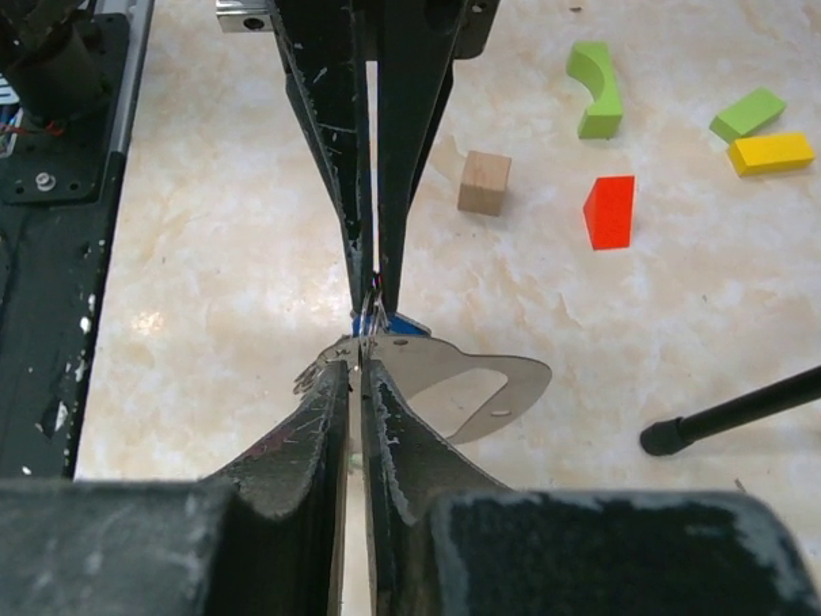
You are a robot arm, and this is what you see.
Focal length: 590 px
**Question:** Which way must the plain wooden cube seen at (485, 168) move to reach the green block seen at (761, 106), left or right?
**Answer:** right

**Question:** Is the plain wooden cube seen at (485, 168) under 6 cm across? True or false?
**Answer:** true

